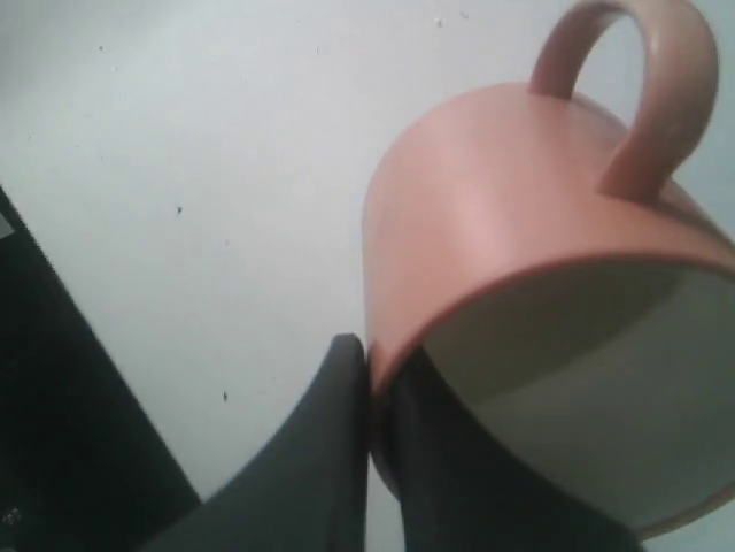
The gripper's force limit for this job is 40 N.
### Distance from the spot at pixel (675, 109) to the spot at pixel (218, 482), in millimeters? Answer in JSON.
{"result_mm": 277}

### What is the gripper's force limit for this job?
40 N

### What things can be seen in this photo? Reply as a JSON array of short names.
["pink mug", "dark gripper fingers", "white surface with small dark specks", "dark area at the left edge"]

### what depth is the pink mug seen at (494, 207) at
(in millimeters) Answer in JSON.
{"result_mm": 100}

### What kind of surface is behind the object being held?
A white surface with small dark specks

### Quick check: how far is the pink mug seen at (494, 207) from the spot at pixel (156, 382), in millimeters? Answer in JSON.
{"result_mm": 241}

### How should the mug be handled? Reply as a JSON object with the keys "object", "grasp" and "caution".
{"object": "mug", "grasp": "hold it firmly by the rim or the handle", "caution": "move slowly and set it down gently so it does not chip or slip"}

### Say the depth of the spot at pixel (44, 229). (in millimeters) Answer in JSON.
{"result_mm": 295}

